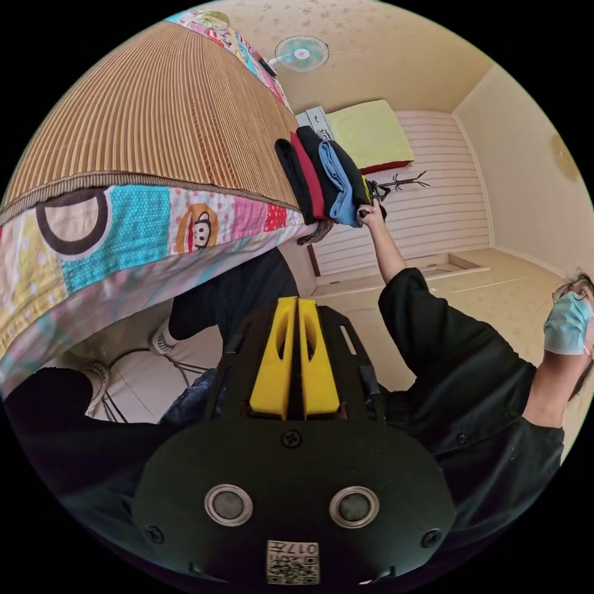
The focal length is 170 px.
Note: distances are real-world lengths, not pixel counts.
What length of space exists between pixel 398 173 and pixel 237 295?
249.9 centimetres

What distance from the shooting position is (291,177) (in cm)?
47.0

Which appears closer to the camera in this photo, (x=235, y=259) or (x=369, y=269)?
(x=235, y=259)

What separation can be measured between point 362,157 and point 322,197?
1809mm

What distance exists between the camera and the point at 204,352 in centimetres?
79.0

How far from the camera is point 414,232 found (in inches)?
77.75

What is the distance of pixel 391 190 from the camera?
5.812 feet

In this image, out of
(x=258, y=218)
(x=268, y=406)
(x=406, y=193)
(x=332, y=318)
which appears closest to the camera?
(x=268, y=406)

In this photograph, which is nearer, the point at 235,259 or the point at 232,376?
the point at 232,376

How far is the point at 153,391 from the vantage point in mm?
507

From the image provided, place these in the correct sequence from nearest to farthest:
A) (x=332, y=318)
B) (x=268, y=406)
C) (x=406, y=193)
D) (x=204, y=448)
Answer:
(x=204, y=448), (x=268, y=406), (x=332, y=318), (x=406, y=193)

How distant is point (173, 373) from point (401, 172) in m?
2.91

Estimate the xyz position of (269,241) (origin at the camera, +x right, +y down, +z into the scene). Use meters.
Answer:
(-0.073, -0.149, 0.399)

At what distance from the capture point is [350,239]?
2.26 metres

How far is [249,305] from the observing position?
38.3cm

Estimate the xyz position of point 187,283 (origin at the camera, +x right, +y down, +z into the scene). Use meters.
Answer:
(-0.254, -0.047, 0.344)

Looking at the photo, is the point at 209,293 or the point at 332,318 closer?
the point at 332,318

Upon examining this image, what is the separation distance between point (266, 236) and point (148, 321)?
1.988 feet

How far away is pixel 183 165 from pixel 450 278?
2.08m

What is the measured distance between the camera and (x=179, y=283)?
32.5 cm

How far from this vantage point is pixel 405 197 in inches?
70.21

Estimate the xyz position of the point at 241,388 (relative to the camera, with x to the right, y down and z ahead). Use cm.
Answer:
(-2.5, 3.5, 6.6)

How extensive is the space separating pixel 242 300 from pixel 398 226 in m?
2.40
